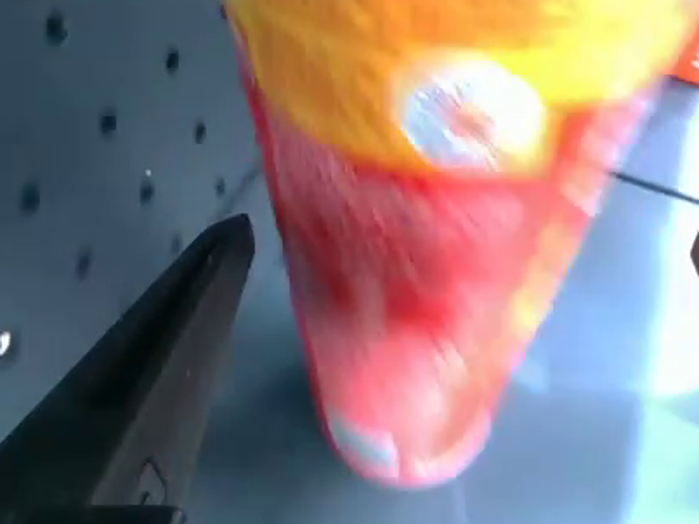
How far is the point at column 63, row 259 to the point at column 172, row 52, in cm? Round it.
6
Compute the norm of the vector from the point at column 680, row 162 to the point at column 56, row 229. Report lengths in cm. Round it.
28
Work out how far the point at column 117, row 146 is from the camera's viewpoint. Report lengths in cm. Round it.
15
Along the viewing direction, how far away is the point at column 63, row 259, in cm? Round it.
14
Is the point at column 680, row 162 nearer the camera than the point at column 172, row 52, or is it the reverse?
point at column 172, row 52
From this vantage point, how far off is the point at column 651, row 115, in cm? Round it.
30
